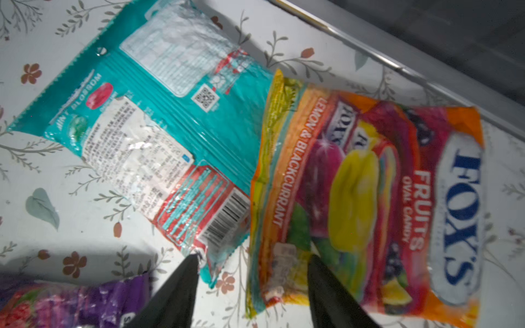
Trimming the picture from its right side, which would disappear sooner: the multicolour fruit packet near (369, 181) or the teal packet near (152, 106)?
1) the teal packet 2) the multicolour fruit packet
Answer: 2)
Which way would a fan aimed from the teal packet near (152, 106) at the multicolour fruit packet near (369, 181) push the air, right or left as seen by the camera?
1) right 2) left
Answer: 1)
